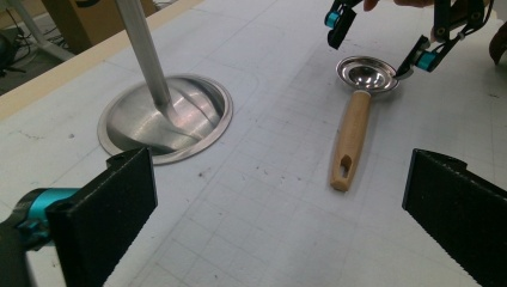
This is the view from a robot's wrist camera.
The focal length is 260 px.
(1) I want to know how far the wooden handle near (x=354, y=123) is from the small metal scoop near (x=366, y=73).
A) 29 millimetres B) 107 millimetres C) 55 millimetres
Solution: B
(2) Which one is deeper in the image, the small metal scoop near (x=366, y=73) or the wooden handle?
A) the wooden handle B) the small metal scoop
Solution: B
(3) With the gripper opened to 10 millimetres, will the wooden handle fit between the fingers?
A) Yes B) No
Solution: B
